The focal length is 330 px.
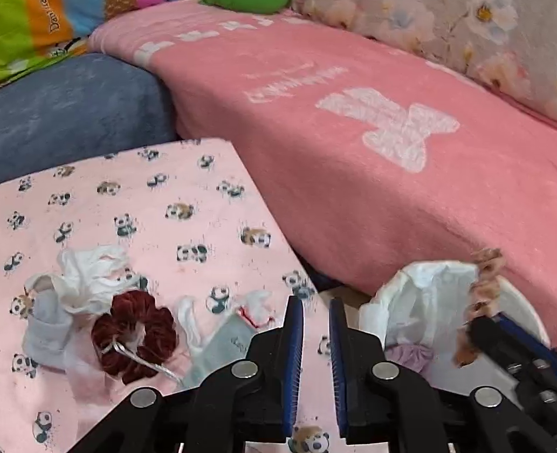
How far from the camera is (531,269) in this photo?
0.351 m

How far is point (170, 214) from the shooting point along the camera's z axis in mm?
393

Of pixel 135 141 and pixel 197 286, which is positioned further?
pixel 135 141

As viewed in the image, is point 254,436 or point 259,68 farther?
point 259,68

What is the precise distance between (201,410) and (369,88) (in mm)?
686

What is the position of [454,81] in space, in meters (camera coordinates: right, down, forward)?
(0.481, -0.407, 0.767)

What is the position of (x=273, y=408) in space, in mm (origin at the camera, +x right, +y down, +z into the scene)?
(-2, 42, 69)

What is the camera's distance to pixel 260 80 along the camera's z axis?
1.911ft

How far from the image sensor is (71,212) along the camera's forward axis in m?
0.372

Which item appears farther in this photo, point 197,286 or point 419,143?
point 419,143

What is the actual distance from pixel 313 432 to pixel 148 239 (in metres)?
0.267

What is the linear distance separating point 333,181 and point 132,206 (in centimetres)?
28.8

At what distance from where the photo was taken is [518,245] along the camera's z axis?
1.225 feet

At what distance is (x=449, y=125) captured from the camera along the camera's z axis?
0.571m

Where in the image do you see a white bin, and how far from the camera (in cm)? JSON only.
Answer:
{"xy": [521, 308], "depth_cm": 33.6}

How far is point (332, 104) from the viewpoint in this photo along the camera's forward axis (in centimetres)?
54.5

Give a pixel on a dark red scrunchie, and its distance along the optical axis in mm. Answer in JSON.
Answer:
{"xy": [135, 343], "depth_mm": 261}

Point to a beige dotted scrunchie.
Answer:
[486,279]

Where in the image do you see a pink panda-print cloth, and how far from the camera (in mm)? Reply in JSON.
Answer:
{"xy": [105, 214], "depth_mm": 378}

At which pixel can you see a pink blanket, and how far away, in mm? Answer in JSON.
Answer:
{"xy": [418, 171], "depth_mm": 447}

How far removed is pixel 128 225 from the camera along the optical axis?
0.372 meters

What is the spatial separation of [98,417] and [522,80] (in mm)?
1138
